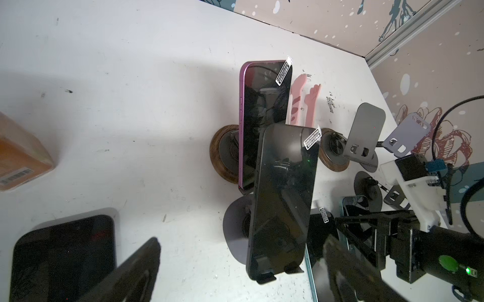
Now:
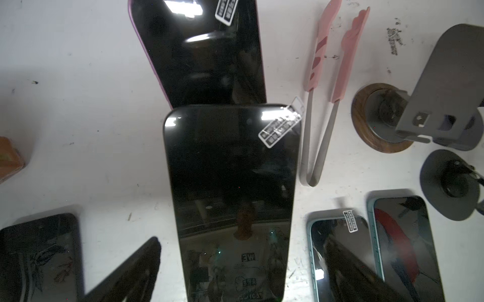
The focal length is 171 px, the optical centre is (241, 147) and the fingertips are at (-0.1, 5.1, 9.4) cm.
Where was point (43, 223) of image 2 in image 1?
[79, 224]
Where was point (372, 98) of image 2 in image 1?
[325, 136]
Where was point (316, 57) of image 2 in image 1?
[294, 107]
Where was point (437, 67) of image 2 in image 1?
[359, 122]
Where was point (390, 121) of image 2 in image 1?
[336, 151]
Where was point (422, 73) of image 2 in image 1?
[352, 124]
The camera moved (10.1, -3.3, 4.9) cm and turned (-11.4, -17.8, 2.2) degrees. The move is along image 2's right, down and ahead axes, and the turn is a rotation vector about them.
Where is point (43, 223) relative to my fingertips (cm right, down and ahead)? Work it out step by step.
Match in image 1: (79, 224)
Lens distortion: small
With the camera's turn undone = (79, 224) rotated by (11.4, 17.8, -2.2) degrees = (166, 179)
Shift in x = 166 - 43 = 123 px
Pixels from centre = 166 - 241 = -75 px
Depth = (focal length × move right - pixels from centre × move ahead) / shift = (171 × 10.1 - (-75) × 4.9) / 123 = (1727.1 - (-367.5)) / 123 = 2094.6 / 123 = 17.0 cm
Right of the camera ≈ -19.8 cm
Down from the camera ≈ 7.2 cm
From the fingertips = (right, down, depth) - fingertips = (-19.8, 7.2, 17.0) - (-0.1, 5.1, 9.4) = (-19.7, 2.1, 7.6) cm
Would closing now pinch that exact spot? no
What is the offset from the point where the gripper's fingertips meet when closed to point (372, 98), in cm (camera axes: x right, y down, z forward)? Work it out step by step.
Match in image 1: (325, 136)
Lens distortion: small
With the camera's turn undone = (325, 136) rotated by (11.4, 17.8, -2.2) degrees = (411, 88)
Shift in x = 411 - 372 = 39 px
Pixels from centre = 411 - 241 = 170 px
Depth = (focal length × move right - pixels from centre × move ahead) / shift = (171 × 10.1 - 170 × 4.9) / 39 = (1727.1 - 833) / 39 = 894.1 / 39 = 22.9 cm
Right of the camera ≈ 17.6 cm
Down from the camera ≈ -6.2 cm
From the fingertips = (right, down, depth) - fingertips = (17.6, -6.2, 22.9) - (-0.1, 5.1, 9.4) = (17.7, -11.3, 13.5) cm
Would closing now pinch that exact spot? no
